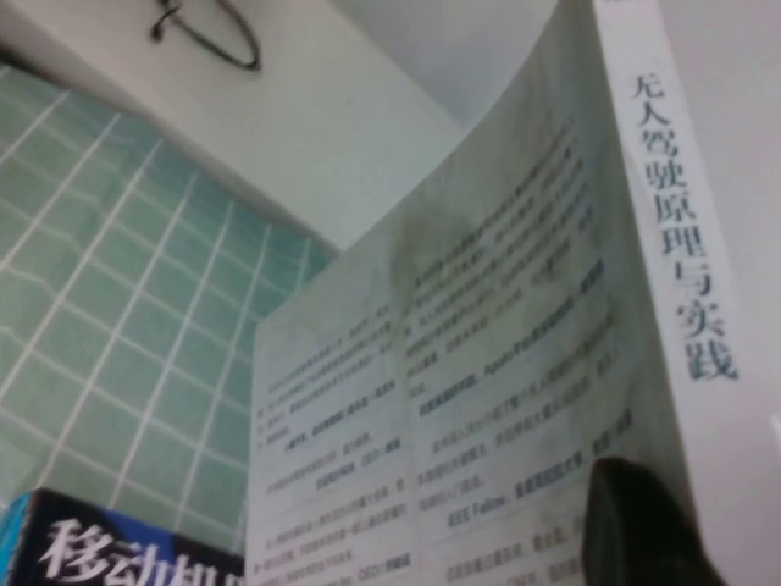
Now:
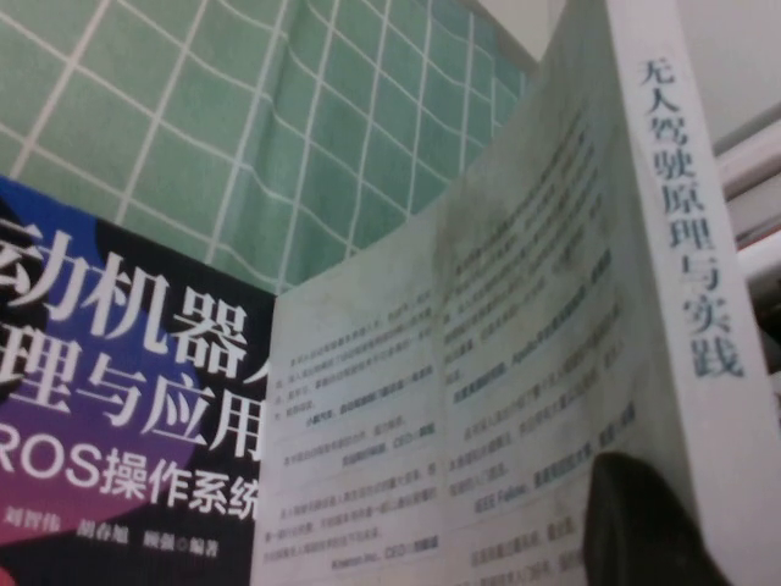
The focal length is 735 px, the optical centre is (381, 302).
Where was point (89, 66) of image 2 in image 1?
[159, 423]
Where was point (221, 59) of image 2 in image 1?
[246, 401]
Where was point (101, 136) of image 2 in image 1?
[164, 472]
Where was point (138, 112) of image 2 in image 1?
[189, 451]
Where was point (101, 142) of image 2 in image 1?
[164, 476]
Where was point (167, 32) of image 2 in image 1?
[210, 388]
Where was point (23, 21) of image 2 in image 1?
[119, 398]
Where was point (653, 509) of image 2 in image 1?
on the gripper
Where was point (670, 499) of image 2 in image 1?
on the gripper
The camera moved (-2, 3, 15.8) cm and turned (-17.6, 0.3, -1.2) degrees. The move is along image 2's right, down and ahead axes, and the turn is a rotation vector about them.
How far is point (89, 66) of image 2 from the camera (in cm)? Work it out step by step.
Match in image 1: (159, 423)
Lens distortion: small
With the camera's turn undone = (159, 423) rotated by (17.6, -0.3, 1.2) degrees = (155, 191)
Shift in y = 191 - 66 = 125 px
Pixels from centre = 191 - 302 = -111 px
Depth = (focal length * move down - pixels from centre * move ahead) / shift = (735 * 3 - (-111) * 15.8) / 125 = (2205 - (-1753.8)) / 125 = 3958.8 / 125 = 31.7 cm
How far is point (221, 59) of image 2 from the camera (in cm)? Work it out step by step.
Match in image 1: (246, 401)
Lens distortion: small
With the camera's turn undone = (246, 401) rotated by (17.6, -0.3, 1.2) degrees = (241, 170)
Shift in y = 170 - 59 = 111 px
Pixels from centre = 170 - 302 = -132 px
Depth = (focal length * move down - pixels from centre * move ahead) / shift = (735 * 3 - (-132) * 15.8) / 111 = (2205 - (-2085.6)) / 111 = 4290.6 / 111 = 38.7 cm
